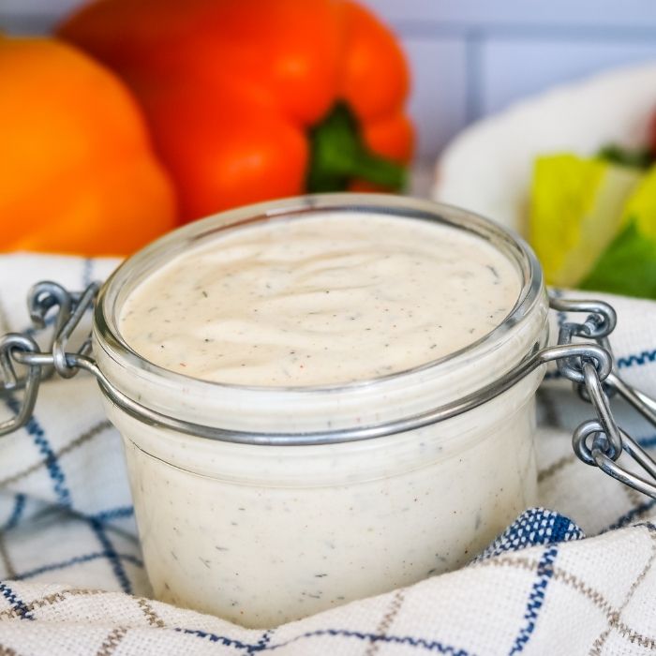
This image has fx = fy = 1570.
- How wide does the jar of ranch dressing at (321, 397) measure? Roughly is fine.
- 8cm
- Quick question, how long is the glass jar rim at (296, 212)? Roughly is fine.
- 9cm
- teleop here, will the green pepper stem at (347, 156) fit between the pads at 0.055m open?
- Yes
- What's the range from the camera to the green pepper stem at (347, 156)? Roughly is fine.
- 46cm
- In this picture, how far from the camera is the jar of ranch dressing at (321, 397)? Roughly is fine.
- 25cm
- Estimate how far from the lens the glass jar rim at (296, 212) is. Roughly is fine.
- 32cm
